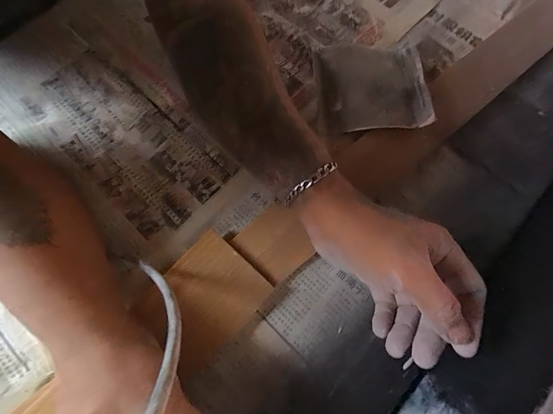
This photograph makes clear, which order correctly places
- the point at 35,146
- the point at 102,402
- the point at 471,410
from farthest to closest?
the point at 35,146 → the point at 471,410 → the point at 102,402

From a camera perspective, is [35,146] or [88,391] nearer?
[88,391]

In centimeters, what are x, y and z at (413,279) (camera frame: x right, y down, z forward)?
(8.1, 4.3, 15.7)

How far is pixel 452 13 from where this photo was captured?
34.2 cm

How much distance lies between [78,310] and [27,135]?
0.739 ft

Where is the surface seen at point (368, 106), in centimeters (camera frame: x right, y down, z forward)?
(10.2, -11.2, 29.7)

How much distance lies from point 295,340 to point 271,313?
1.23 inches

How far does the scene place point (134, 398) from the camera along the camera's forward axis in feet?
0.493

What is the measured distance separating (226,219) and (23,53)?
315mm

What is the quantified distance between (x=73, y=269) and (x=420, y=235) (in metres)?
0.246

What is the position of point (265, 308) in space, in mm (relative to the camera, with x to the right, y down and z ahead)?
(-10, 93, 243)

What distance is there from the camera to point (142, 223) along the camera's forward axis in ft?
0.853

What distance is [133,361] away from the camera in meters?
0.163

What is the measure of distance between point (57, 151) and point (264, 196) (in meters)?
0.222

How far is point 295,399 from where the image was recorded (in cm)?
22.4

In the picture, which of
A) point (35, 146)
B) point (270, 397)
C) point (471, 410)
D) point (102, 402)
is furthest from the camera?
point (35, 146)

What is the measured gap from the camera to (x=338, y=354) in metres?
0.231

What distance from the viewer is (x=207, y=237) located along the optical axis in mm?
244

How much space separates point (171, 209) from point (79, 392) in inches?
6.05

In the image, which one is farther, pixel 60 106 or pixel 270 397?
pixel 60 106

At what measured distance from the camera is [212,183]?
10.71 inches

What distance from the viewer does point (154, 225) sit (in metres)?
0.260

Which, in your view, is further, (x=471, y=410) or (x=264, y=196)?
(x=264, y=196)
